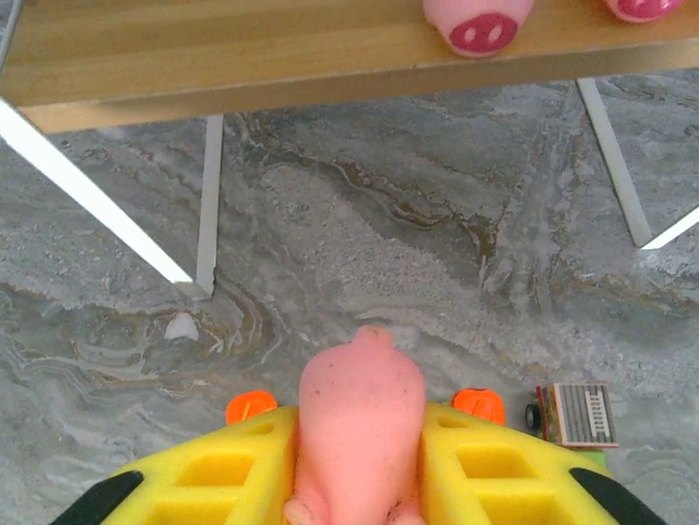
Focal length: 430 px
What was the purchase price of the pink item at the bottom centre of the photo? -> The purchase price cannot be determined from the photo.
How far away from the viewer does the shelf @ [218, 49] sit? -> approx. 13.1 centimeters
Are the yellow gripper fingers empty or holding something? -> Holding something
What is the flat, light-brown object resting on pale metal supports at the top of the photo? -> A wooden shelf or bench
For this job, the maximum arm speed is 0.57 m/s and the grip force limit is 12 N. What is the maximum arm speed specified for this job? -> The maximum arm speed is 0.57 m/s.
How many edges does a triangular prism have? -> A triangular prism has nine edges.
Is it pixel [525, 210] or the pink pig @ [360, 399] that's closer to the camera? -> the pink pig @ [360, 399]
What distance separates pixel [265, 452] from the camera? -> approx. 7.0 centimeters
